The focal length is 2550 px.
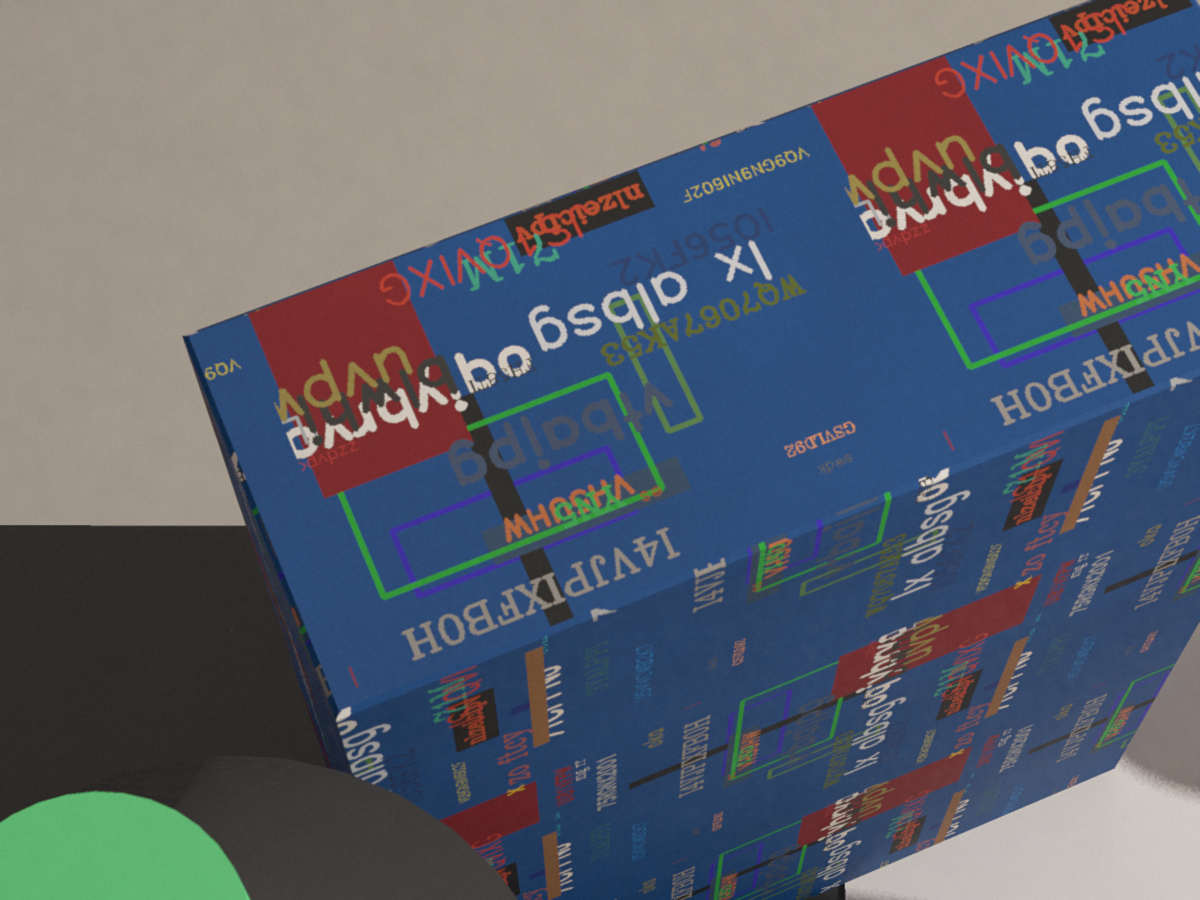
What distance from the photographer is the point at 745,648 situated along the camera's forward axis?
0.378 m

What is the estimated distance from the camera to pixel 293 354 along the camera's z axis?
357 millimetres

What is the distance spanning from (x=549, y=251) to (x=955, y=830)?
0.747ft

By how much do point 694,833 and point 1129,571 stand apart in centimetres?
9.2

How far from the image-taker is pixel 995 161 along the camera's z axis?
369mm

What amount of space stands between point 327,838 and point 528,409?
8.6cm

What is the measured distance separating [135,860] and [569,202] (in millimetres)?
158

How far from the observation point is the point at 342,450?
0.350m

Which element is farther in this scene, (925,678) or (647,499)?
(925,678)

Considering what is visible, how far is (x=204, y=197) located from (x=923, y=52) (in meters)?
0.500

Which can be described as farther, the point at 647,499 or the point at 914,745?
the point at 914,745

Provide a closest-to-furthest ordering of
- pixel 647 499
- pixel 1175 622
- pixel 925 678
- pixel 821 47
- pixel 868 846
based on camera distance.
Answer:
1. pixel 647 499
2. pixel 925 678
3. pixel 1175 622
4. pixel 868 846
5. pixel 821 47

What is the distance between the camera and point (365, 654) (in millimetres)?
338

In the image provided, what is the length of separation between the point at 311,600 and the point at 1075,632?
16.1 cm

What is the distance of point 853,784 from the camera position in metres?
0.475

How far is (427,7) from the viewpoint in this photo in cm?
177.0

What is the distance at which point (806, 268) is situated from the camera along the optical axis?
0.362 metres

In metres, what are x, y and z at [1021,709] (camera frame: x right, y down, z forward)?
(0.079, 0.049, 0.477)

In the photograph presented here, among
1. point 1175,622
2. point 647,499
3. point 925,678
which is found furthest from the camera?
point 1175,622

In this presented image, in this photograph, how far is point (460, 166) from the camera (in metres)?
1.716

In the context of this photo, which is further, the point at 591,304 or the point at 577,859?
the point at 577,859

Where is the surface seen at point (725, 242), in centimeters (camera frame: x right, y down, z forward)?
(1.8, -3.0, 36.4)

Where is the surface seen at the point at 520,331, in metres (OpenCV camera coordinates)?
(-0.011, -0.017, 0.358)
